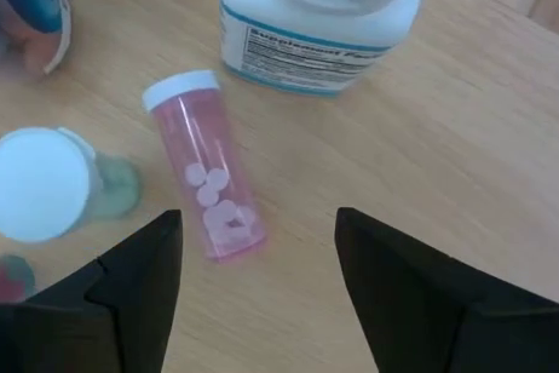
**which direction should the robot hand go, and how much, to face the pink bottle at (x=205, y=184) straight on
Answer in cm.**
Adjust 1.6 centimetres left and 0.1 centimetres up.

**how far left right up down to get on the shelf board at (x=461, y=119)
Answer in cm.**
Go 8.2 centimetres right and 1.8 centimetres up.

